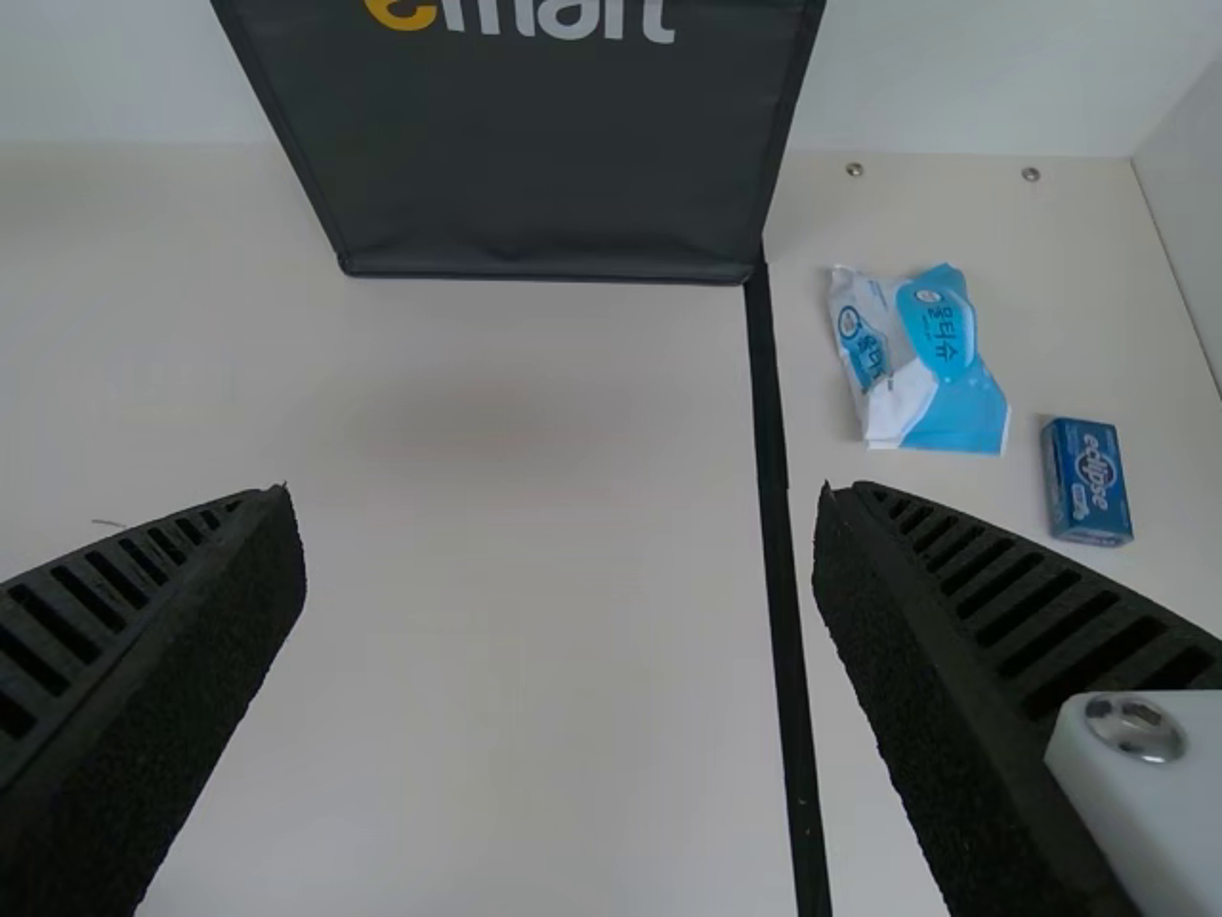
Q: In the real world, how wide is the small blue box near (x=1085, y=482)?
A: It's about 4.3 cm across.
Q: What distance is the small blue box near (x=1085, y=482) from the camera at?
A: It's roughly 45.5 cm from the lens.
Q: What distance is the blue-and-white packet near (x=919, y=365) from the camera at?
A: Maybe 44.1 cm.
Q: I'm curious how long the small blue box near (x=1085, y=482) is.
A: I'd say 8.1 cm.
